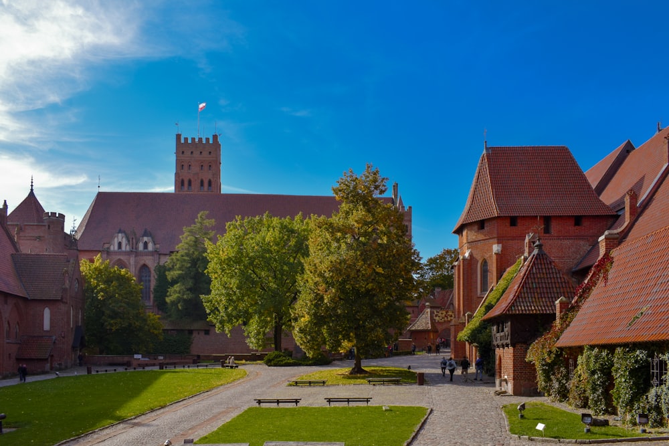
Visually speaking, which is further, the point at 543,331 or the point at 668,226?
the point at 543,331

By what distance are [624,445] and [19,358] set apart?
43.7 meters

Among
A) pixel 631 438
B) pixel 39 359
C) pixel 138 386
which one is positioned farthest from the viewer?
pixel 39 359

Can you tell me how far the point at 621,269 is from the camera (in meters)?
22.9

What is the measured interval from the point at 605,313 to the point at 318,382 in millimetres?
15948

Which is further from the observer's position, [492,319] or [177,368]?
[177,368]

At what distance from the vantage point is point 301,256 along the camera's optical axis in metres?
53.4

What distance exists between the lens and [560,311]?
1003 inches

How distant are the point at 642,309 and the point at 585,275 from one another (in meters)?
20.5

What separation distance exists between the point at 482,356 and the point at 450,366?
2.61m

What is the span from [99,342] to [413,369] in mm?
30803

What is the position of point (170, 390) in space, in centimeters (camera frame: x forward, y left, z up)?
(3222, 736, -753)

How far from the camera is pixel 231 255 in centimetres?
5306

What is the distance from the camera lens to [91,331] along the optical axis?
2382 inches

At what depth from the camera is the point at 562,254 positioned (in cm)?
4188

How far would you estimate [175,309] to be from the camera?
6894 centimetres

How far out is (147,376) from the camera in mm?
40469

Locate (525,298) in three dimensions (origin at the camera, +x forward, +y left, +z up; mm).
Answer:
(27672, -7382, -2922)

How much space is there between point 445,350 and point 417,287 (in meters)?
36.6

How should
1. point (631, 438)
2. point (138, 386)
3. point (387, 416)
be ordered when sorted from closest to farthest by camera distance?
point (631, 438) → point (387, 416) → point (138, 386)

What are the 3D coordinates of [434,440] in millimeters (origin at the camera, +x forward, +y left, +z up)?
(17219, -2405, -5229)

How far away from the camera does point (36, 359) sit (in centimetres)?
4884
